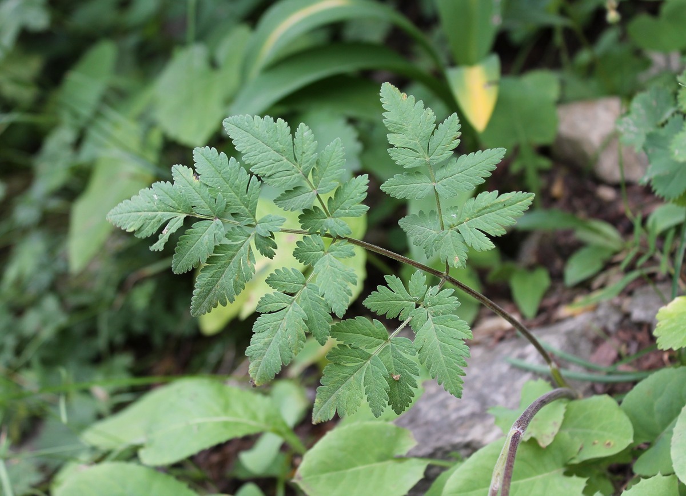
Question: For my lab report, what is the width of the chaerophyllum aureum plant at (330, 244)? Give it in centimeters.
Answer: I'd estimate 21.0 cm.

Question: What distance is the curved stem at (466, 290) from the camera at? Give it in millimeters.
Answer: It's 390 mm away.

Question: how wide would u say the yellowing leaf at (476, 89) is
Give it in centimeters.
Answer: roughly 3.6 cm

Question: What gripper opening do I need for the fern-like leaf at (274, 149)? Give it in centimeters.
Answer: Maybe 2.7 cm.

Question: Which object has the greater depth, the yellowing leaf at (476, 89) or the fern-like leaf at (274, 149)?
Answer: Farther: the yellowing leaf

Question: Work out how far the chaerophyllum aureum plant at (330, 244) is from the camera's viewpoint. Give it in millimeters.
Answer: That's 381 mm.

